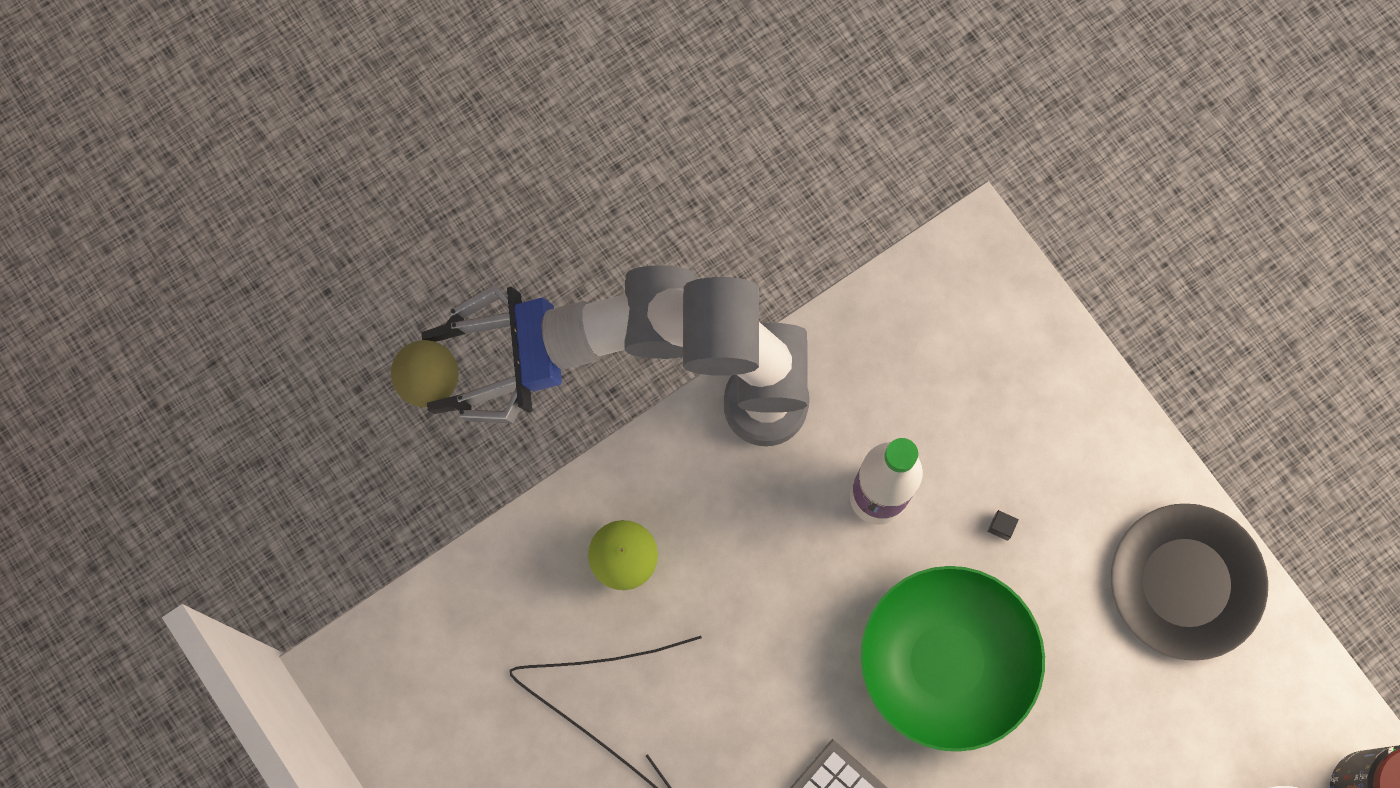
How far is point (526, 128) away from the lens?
3.043 metres

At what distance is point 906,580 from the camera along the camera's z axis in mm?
1988

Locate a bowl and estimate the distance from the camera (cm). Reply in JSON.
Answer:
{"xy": [952, 658], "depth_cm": 201.3}

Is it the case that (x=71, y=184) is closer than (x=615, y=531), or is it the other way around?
(x=615, y=531)

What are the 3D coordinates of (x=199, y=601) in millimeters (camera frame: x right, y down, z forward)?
(-734, 304, 2874)

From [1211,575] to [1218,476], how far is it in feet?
3.048

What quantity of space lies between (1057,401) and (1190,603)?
251 millimetres

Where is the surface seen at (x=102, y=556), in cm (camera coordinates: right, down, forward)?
(-88.1, 24.0, 288.7)

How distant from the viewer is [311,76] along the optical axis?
305.9 centimetres

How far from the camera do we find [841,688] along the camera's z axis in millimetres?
2009

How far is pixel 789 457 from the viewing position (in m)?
2.063

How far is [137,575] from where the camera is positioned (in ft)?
9.453

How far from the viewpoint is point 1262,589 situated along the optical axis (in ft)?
6.629

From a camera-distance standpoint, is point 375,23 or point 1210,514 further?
point 375,23

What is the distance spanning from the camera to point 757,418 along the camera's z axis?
2.026 meters

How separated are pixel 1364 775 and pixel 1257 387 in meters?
1.154

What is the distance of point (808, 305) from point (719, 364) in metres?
0.376
